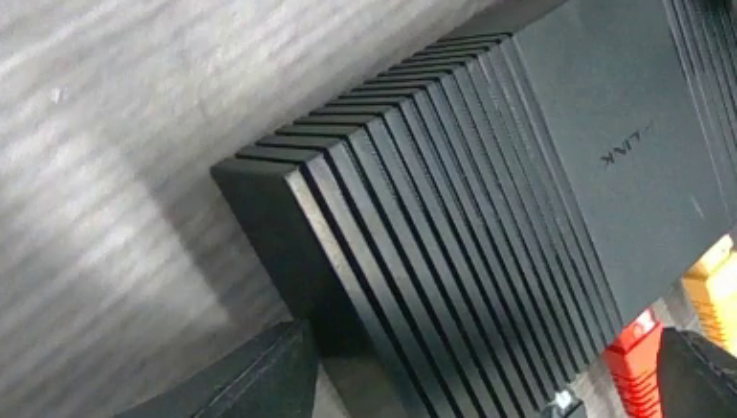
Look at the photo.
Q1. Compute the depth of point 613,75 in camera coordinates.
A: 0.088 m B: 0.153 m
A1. B

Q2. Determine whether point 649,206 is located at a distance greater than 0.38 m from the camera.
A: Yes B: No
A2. B

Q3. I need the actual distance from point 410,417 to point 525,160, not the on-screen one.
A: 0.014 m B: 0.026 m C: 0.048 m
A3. C

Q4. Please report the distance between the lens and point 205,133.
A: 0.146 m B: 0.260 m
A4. A

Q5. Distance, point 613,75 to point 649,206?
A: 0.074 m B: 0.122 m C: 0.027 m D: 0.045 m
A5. C

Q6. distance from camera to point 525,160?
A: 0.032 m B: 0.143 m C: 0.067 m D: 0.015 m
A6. B

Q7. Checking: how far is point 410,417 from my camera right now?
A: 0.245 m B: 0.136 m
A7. B

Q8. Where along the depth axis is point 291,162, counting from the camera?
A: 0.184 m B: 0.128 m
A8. B

